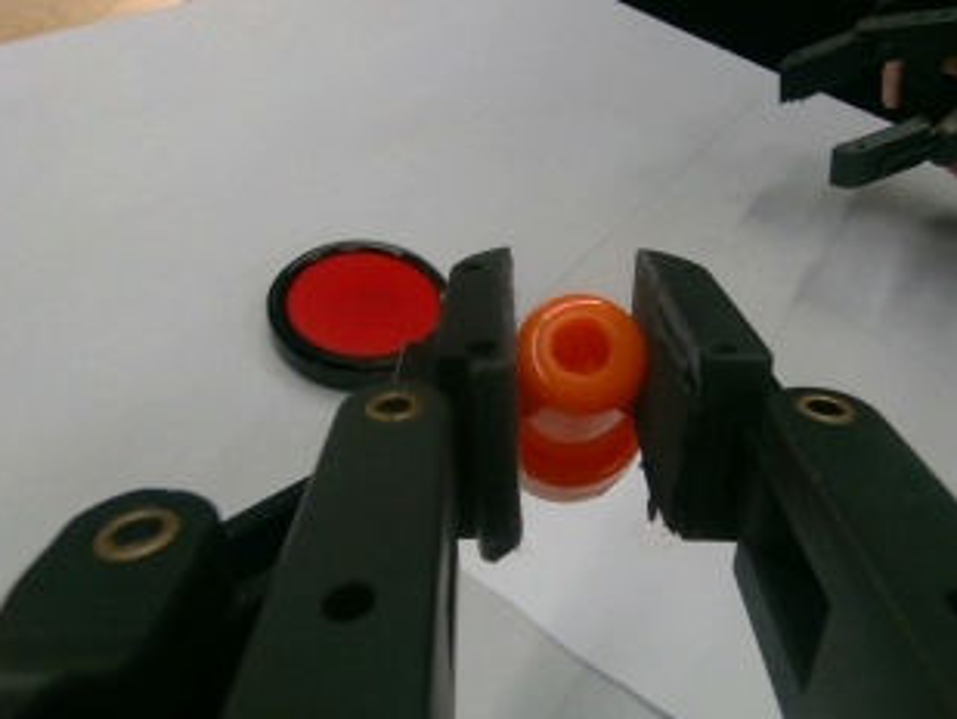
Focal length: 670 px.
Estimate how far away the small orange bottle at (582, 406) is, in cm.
10.6
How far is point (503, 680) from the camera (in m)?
0.181
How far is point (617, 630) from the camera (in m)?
0.197
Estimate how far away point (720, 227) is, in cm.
35.0
